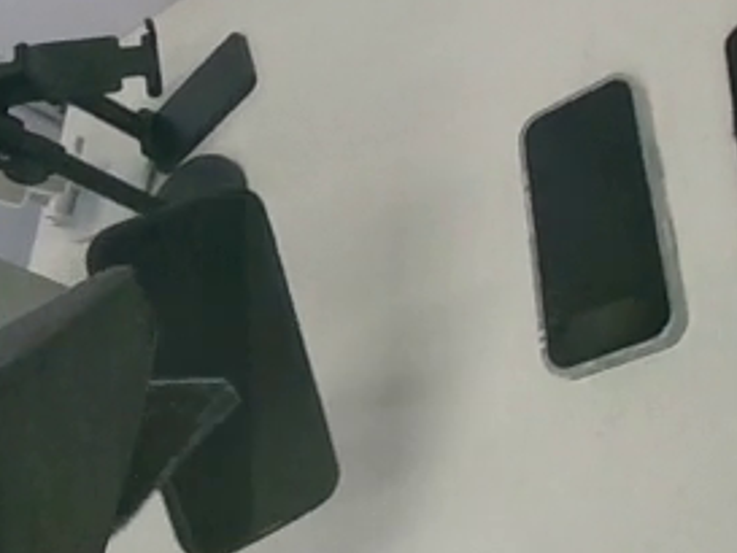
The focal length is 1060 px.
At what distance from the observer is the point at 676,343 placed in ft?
1.529

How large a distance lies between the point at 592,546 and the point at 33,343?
1.267ft

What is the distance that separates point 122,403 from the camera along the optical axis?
144 mm

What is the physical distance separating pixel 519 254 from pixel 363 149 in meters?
0.167

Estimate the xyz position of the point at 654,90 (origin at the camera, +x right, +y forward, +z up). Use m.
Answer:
(0.147, 0.523, 0.095)

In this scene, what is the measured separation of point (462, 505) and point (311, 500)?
0.084 m

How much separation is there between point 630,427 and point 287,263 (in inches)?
11.44

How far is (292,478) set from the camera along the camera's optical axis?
18.64 inches

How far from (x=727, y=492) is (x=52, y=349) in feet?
1.195

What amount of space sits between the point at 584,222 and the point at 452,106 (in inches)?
5.84

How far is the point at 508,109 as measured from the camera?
594 millimetres

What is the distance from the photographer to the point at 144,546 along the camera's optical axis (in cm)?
69.5

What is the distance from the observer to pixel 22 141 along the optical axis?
2.243 feet

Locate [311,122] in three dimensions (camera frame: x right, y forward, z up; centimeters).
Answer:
(-3.8, 73.1, 10.8)

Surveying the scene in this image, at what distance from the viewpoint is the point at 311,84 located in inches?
29.44

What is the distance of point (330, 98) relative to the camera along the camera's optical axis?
72.6cm

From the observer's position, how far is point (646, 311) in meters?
0.473

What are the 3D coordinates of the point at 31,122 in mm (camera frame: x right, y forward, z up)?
(-342, 1095, 159)
